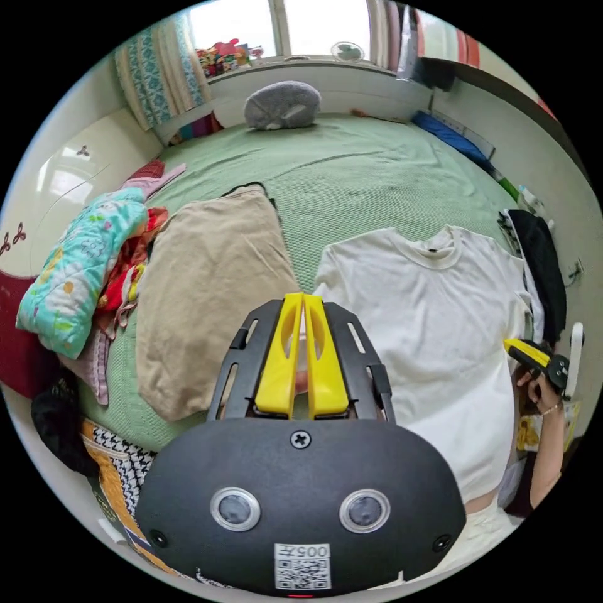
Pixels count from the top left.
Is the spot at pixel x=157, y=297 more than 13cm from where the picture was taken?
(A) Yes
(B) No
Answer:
A
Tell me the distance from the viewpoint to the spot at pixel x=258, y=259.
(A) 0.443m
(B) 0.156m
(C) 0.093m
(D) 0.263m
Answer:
D
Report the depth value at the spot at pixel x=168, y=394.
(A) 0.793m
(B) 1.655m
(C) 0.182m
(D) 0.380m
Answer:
C
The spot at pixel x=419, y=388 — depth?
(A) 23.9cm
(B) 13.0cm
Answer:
A
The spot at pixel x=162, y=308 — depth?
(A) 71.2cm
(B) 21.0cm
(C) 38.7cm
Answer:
B
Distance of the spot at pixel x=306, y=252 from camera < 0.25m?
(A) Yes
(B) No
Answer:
B
